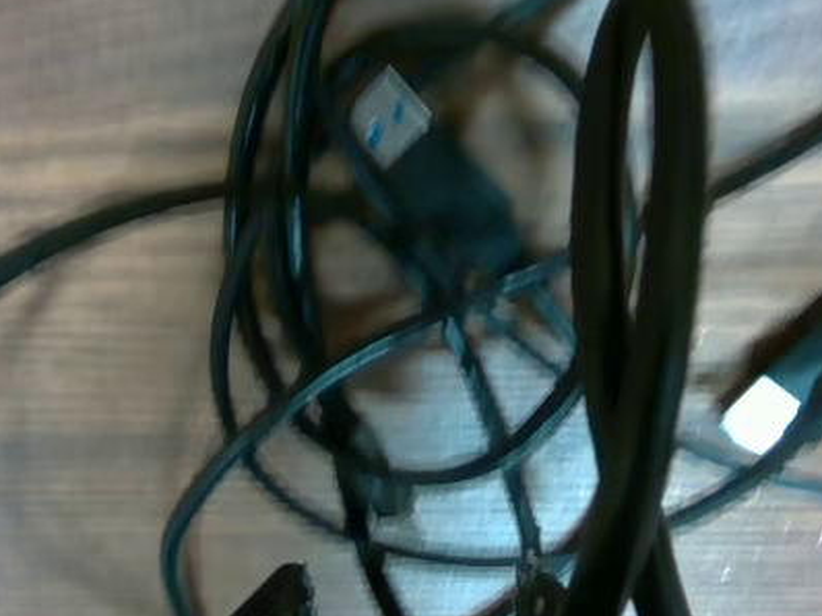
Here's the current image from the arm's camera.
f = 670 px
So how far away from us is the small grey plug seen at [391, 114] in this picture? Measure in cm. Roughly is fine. 13
